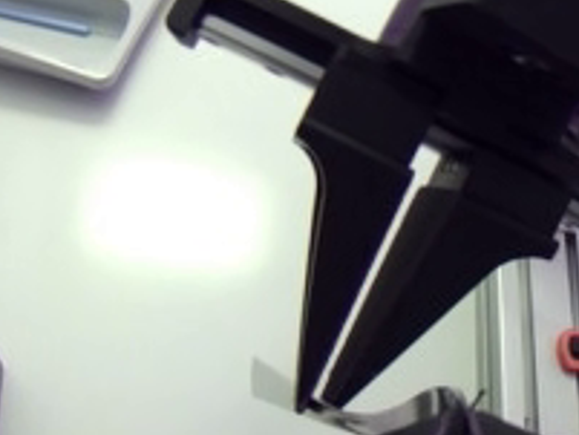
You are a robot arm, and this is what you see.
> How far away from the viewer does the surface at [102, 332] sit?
15.6 inches
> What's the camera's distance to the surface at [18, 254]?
16.3 inches
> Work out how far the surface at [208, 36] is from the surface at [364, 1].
17.5 inches
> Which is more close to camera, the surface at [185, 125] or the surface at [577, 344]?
The surface at [577, 344]
